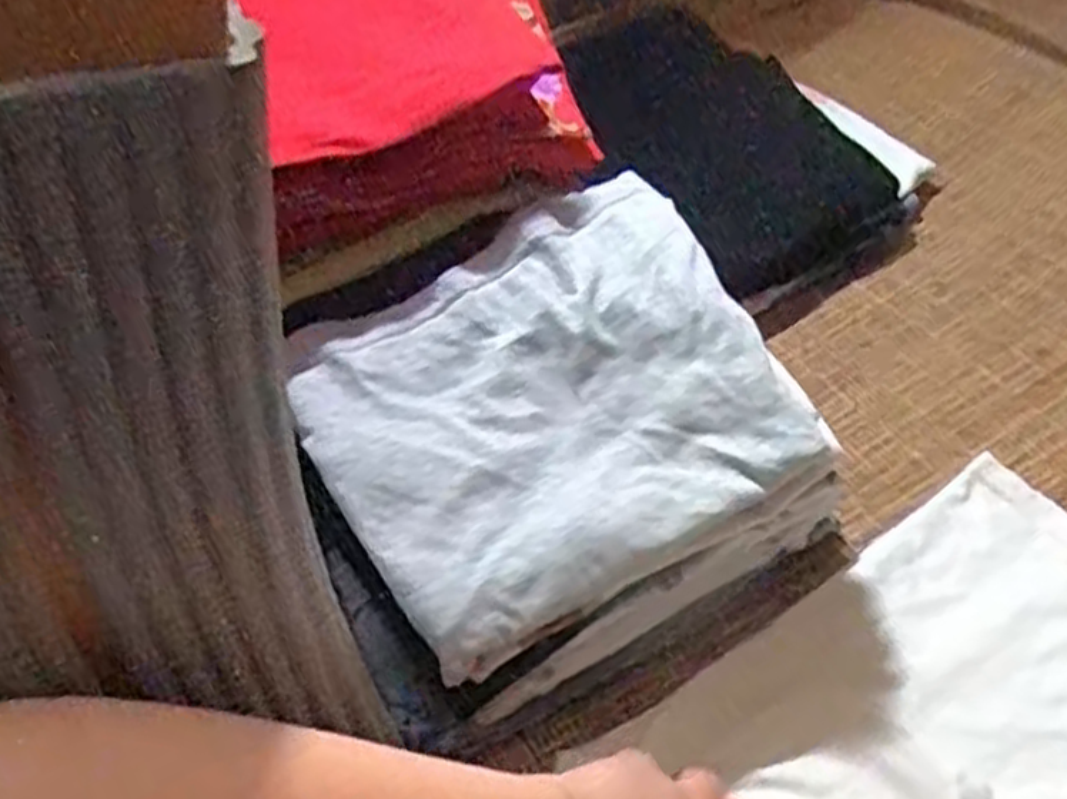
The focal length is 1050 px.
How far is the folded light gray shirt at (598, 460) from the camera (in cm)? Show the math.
Edges: (351, 530), (743, 309)
True size ≈ 22.2 cm
Apparent size = √((743 − 351)² + (530 − 309)²) = 450 px
Distance = focal length × true size ÷ apparent size = 1050 × 22.2 ÷ 450 = 51.8 cm
